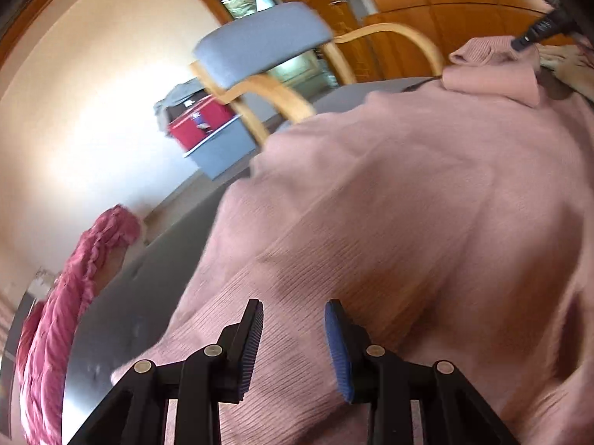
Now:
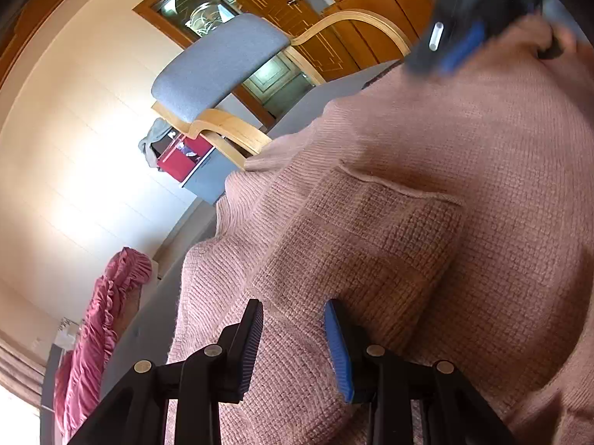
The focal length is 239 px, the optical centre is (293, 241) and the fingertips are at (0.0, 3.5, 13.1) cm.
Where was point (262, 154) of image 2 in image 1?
[306, 124]
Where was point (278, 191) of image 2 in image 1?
[324, 154]
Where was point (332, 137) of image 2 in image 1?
[377, 120]
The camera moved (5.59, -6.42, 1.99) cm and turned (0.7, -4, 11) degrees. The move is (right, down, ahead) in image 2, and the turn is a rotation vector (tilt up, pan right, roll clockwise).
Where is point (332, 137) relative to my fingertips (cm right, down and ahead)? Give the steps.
In image 1: (377, 120)
Lens distortion: too large to triangulate
Depth ≈ 22.6 cm
Right of the camera ≈ 4.1 cm
Down from the camera ≈ -10.7 cm
Offset = (right, down, depth) - fingertips = (4.1, -10.7, 22.6) - (0.0, 3.5, 13.1) = (4.1, -14.2, 9.5) cm
Between the fingers? no
